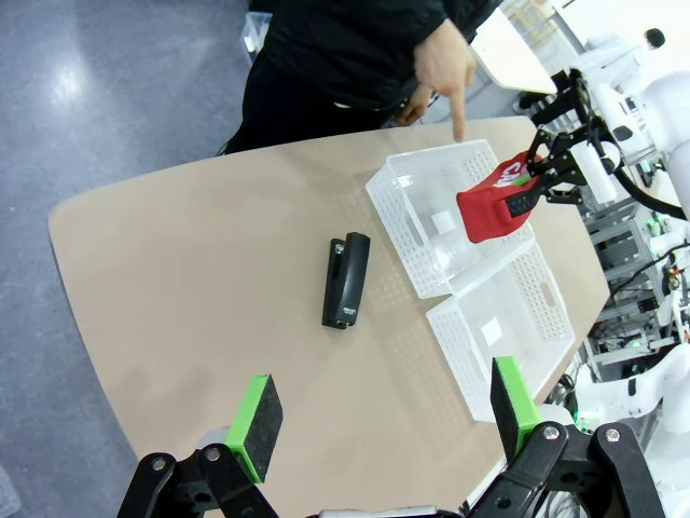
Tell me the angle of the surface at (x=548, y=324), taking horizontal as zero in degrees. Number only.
83

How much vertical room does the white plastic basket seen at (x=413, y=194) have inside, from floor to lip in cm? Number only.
7.1

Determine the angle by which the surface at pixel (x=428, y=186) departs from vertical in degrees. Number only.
89

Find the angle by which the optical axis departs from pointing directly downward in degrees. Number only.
37

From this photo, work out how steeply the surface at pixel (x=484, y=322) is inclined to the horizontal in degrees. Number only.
1

